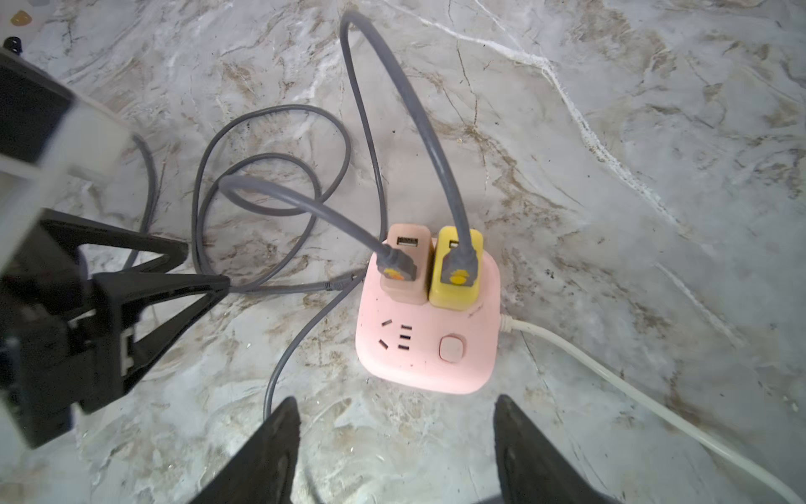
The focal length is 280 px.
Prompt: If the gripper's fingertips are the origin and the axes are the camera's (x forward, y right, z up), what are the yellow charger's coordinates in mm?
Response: (60, 31, 27)

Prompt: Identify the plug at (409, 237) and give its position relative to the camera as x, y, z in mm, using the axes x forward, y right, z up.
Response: (167, 8, 7)

